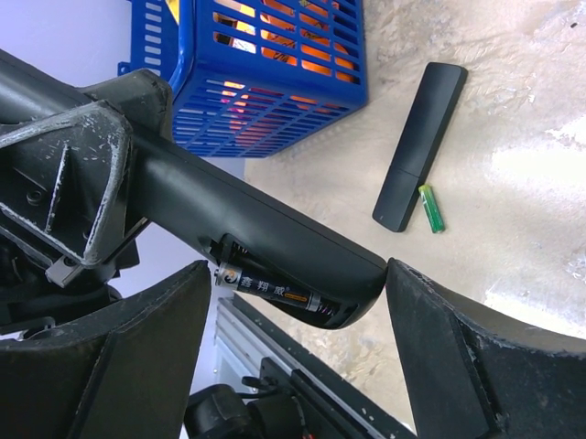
Query: The spot at pixel (x=395, y=57) closer than 16cm to the lens? (Y/N)
Result: N
Query: Guess how far the spot at pixel (x=139, y=204) is from the lens. (in cm) Answer in a sentence.
Result: The spot at pixel (x=139, y=204) appears at a camera distance of 14.8cm.
Query: Looking at this photo, what's the depth of the spot at pixel (x=356, y=339) (cm)? Answer in a sentence.
Result: The camera depth at the spot at pixel (x=356, y=339) is 39.1cm.
